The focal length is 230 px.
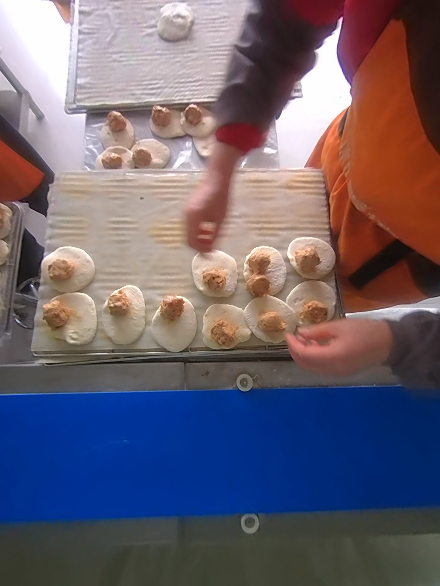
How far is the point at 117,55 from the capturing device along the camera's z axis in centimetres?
63.5

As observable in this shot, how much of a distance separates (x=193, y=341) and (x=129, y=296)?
0.153 meters

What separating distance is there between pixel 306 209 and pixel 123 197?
40.1 cm

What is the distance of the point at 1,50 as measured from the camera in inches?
50.82

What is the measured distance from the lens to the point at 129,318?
442mm

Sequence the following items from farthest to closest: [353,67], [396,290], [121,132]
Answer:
[121,132]
[396,290]
[353,67]

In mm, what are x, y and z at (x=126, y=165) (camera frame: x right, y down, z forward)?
(-230, -315, 577)

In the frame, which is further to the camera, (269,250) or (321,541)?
(321,541)

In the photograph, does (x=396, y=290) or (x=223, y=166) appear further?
(x=396, y=290)

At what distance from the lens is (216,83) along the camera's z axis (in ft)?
1.988

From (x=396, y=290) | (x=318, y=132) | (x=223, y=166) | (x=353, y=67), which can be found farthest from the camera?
(x=318, y=132)

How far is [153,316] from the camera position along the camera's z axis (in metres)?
0.456

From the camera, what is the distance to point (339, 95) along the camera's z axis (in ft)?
5.177

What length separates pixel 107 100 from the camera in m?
0.599

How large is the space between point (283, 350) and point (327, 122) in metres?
1.900

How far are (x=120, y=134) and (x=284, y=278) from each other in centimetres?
54.5

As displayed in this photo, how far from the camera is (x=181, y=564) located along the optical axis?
3.869ft

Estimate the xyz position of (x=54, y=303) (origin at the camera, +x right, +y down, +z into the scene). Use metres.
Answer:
(-0.301, 0.020, 0.425)

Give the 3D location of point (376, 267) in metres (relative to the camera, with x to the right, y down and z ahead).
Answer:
(0.292, -0.047, 0.434)

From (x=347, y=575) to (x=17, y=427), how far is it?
64.79 inches

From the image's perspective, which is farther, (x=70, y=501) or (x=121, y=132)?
(x=121, y=132)

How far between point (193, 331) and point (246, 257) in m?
0.183

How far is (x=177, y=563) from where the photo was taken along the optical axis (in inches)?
46.42
